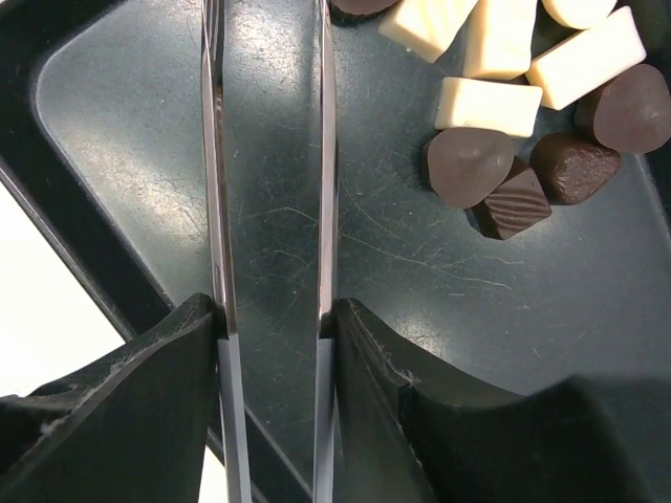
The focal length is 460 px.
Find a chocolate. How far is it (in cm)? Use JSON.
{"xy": [624, 117], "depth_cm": 17.1}
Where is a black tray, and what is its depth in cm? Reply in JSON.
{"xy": [596, 296], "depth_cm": 21.1}
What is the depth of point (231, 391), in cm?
12.3
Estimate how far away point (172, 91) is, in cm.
18.1
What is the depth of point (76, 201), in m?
0.186
